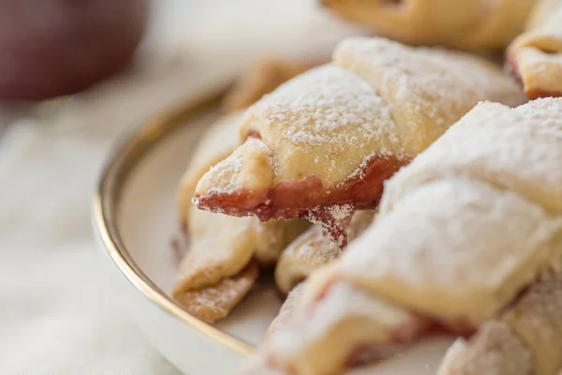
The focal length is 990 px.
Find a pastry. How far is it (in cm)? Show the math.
Pixel: (345, 130)
Endpoints: (199, 206), (482, 60)
Size in the image = √((482 − 199)² + (206 − 60)²) = 318 px
Real size ≈ 7.5 cm
Distance from the camera = focal length × real size / size in the image = 990 × 7.5 / 318 = 23.3 cm
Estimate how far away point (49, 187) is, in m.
0.337
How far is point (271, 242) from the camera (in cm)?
25.1
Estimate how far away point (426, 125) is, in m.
0.233
